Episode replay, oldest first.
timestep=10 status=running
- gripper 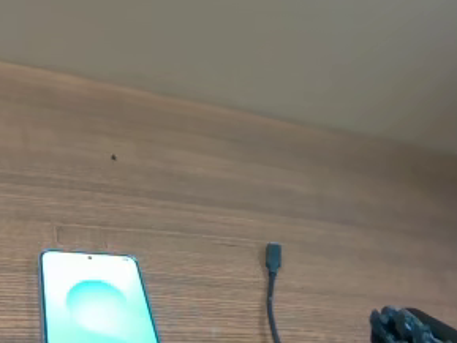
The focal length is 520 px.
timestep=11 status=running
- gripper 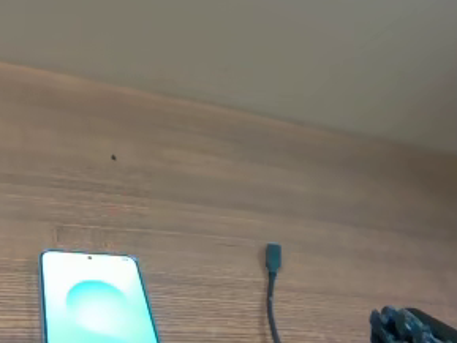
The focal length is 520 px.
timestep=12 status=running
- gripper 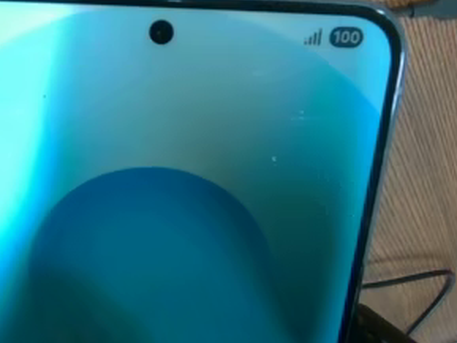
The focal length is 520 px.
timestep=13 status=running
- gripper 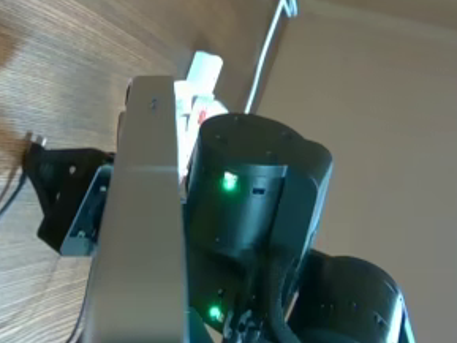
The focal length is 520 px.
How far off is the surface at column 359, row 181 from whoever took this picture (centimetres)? 99.1 centimeters
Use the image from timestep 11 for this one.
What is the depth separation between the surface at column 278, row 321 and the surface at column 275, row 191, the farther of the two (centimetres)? 16.6 centimeters
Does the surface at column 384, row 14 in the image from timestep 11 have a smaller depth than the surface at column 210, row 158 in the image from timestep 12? no
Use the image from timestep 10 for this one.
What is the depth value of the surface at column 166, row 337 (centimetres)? 32.7 centimeters
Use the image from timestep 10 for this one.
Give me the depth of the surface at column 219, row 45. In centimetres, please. 64.2 centimeters
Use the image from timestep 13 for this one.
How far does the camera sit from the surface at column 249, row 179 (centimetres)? 25.0 centimeters
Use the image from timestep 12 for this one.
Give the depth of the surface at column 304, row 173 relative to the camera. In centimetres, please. 7.7 centimeters
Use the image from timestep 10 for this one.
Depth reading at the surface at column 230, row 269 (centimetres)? 41.0 centimeters
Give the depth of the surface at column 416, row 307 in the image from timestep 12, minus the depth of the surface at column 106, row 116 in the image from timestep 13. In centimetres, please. -7.8 centimeters
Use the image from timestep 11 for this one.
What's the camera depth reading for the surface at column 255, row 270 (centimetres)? 42.2 centimeters
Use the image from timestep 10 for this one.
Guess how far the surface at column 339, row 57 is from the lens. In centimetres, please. 71.2 centimeters
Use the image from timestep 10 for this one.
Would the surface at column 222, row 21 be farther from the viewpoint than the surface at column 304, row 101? no
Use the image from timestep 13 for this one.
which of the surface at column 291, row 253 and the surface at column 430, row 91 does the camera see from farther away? the surface at column 430, row 91
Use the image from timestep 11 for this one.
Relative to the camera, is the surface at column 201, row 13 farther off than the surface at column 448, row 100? no
